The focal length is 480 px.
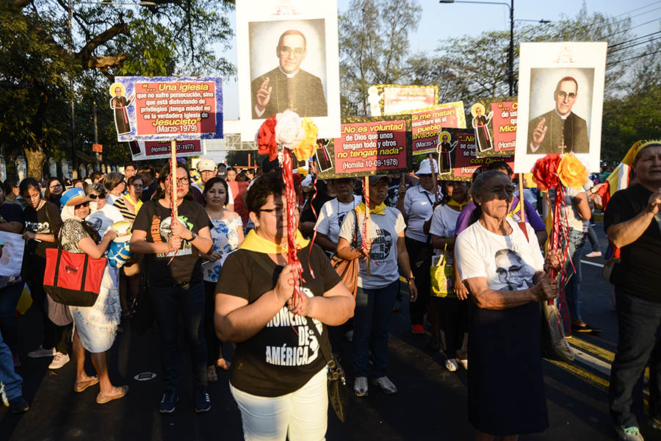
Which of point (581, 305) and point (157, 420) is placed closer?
point (157, 420)

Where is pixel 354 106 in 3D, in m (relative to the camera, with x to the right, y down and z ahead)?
(1.68, -8.00, 33.59)

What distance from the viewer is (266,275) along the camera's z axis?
233cm

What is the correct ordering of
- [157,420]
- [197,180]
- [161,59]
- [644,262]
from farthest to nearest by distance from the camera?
1. [161,59]
2. [197,180]
3. [157,420]
4. [644,262]

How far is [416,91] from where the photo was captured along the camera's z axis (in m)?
9.70

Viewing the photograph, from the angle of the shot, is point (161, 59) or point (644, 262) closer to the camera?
point (644, 262)

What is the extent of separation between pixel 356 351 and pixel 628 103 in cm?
3697

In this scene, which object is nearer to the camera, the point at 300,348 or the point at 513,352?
the point at 300,348

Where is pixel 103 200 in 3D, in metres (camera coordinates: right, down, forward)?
(-2.73, -0.24, 5.72)

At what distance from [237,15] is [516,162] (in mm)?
2343

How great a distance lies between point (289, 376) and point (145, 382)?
3112mm

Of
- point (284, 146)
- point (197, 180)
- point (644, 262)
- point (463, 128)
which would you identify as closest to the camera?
point (284, 146)

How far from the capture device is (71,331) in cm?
563

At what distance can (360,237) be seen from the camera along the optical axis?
4.38 meters

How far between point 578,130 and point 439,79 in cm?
2942

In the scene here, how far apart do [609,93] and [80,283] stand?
38713 millimetres

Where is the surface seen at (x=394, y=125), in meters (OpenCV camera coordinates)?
(0.66, -0.99, 4.96)

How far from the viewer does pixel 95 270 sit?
14.0 ft

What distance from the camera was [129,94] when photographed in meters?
4.79

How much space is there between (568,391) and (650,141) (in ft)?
7.63

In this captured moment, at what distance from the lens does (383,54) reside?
32.5m

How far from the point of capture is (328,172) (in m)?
4.85

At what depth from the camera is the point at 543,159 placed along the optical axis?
325 cm
